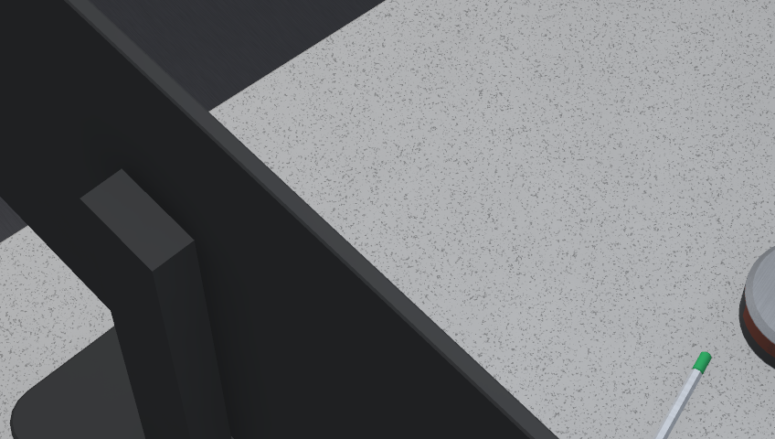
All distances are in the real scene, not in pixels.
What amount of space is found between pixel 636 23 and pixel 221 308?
0.49m

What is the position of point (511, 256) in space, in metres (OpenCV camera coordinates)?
(0.079, 0.024, 1.195)

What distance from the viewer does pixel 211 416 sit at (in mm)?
1010

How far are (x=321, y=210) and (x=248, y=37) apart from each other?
1061mm

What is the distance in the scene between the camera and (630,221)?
1.21 m

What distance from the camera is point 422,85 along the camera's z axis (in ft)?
4.17

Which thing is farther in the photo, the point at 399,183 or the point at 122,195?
the point at 399,183

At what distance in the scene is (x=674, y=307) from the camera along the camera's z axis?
3.848 ft

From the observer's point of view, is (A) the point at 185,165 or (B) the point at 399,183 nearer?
(A) the point at 185,165

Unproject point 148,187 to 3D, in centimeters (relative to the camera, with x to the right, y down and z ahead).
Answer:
(-11.3, -1.5, 88.5)

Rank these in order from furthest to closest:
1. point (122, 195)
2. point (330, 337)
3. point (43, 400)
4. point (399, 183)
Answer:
point (399, 183) → point (43, 400) → point (122, 195) → point (330, 337)

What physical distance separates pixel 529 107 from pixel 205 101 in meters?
0.99

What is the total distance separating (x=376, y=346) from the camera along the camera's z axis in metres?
0.77

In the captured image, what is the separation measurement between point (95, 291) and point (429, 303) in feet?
0.70

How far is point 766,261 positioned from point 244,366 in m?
0.37

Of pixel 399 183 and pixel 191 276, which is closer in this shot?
pixel 191 276

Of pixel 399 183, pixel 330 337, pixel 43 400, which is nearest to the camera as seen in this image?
pixel 330 337

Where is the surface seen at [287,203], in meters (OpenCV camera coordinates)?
(-0.040, -0.006, 0.754)

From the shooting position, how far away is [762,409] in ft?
3.72

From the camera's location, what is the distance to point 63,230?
1067mm

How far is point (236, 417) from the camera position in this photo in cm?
101.6

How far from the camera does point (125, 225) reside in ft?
2.88

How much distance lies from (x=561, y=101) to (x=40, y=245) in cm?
35.7
